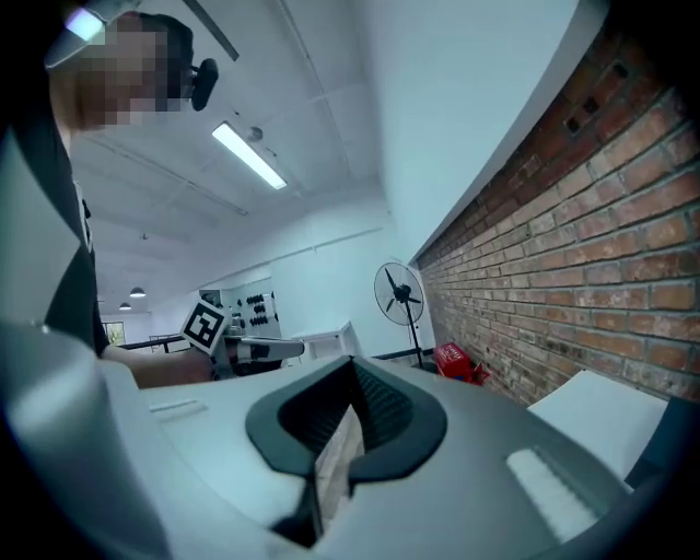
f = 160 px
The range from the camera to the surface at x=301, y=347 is 10.1 inches.
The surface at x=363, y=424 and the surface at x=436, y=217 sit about 41.7 inches from each other.
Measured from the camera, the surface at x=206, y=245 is 136.3 inches away.
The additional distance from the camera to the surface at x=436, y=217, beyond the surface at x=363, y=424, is 32.0 inches.
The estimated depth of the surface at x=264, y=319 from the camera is 128.5 inches.
